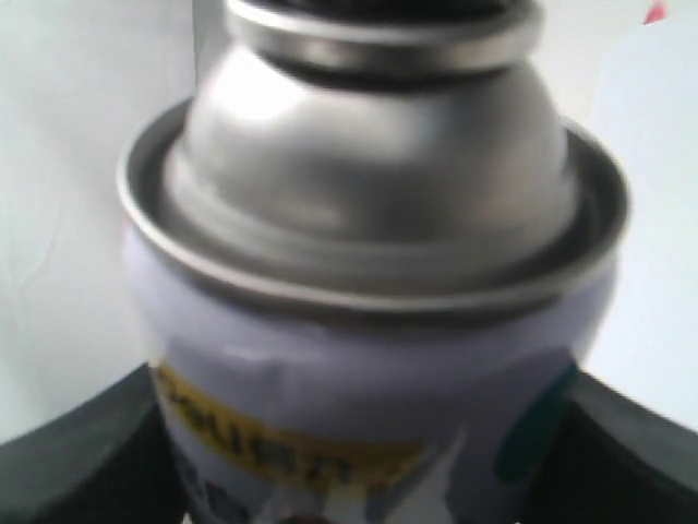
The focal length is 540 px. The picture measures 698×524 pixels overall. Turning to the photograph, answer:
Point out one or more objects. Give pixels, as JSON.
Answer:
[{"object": "spray can", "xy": [371, 317]}]

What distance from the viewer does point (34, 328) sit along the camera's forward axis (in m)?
0.61

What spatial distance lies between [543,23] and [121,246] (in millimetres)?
526

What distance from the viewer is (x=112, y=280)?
0.65 meters

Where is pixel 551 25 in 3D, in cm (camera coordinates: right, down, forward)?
(13.8, -14.3, 36.6)

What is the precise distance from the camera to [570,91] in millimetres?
327

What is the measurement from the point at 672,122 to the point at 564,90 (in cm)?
8.5

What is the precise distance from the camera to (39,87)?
2.037ft

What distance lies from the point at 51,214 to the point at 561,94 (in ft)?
1.82

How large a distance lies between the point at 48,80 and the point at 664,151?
633 mm

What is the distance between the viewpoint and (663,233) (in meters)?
0.24

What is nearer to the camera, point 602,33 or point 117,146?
point 602,33

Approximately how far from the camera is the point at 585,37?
0.33 metres

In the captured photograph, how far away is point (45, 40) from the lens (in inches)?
24.60

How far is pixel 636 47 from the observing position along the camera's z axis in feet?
0.97

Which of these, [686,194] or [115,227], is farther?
[115,227]

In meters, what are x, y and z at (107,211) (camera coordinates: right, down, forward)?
(-0.290, -0.032, 0.653)

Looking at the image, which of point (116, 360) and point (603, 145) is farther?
point (116, 360)
